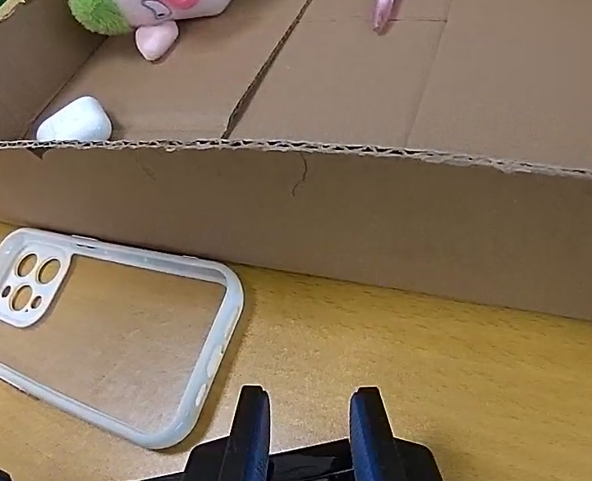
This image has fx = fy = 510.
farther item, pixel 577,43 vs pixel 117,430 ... Pixel 577,43.
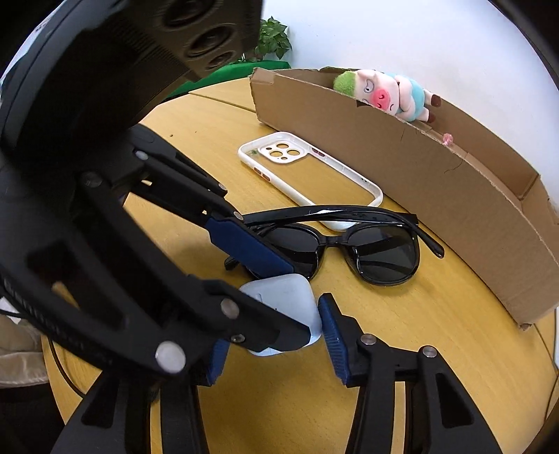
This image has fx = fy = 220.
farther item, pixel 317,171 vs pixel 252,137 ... Pixel 252,137.
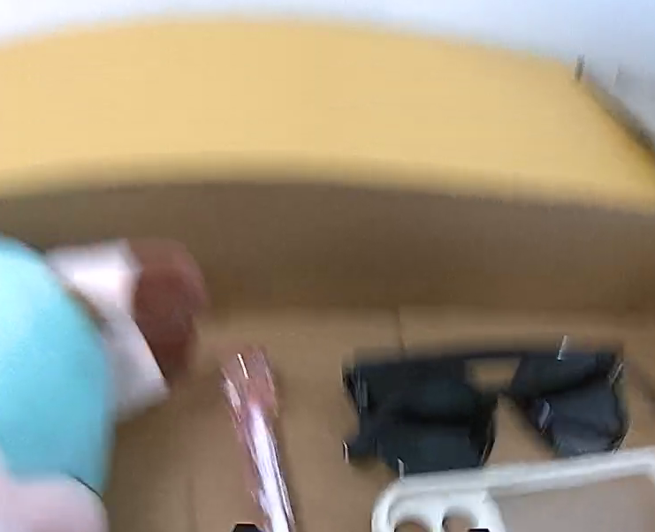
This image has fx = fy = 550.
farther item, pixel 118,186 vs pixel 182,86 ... Pixel 182,86.
